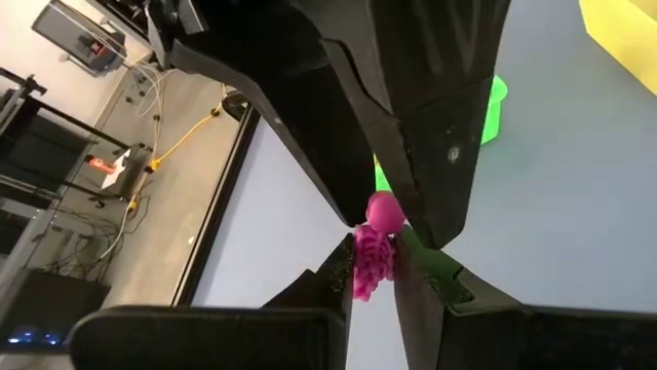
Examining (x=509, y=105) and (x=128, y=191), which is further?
(x=128, y=191)

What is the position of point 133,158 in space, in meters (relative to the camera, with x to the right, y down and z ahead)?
(-1.986, -0.295, 3.323)

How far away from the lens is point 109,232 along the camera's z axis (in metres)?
2.935

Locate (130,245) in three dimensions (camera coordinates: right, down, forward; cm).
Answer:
(-160.9, 45.7, 264.9)

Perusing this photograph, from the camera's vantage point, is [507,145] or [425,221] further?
[507,145]

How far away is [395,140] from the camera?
62mm

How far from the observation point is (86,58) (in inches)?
140.17

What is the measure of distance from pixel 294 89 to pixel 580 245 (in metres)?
0.211

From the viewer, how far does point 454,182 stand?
72mm

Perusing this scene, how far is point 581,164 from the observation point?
22.8 centimetres

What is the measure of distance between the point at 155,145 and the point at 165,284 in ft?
5.651

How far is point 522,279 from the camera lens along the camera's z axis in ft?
0.718

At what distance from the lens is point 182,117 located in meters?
3.160

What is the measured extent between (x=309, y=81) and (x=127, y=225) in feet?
10.791

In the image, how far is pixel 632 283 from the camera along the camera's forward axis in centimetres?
18.7

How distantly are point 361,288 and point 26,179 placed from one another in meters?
3.821

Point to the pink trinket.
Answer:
(372, 252)
